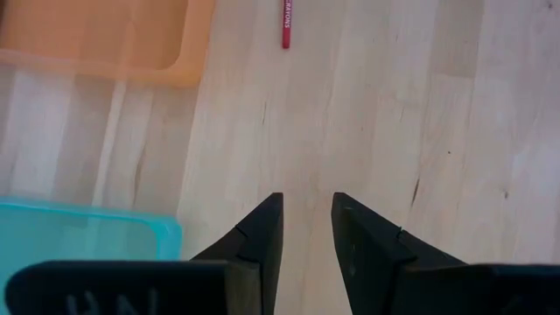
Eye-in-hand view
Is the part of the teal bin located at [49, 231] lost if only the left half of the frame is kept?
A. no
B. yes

A

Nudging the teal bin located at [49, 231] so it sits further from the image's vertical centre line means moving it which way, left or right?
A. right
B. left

B

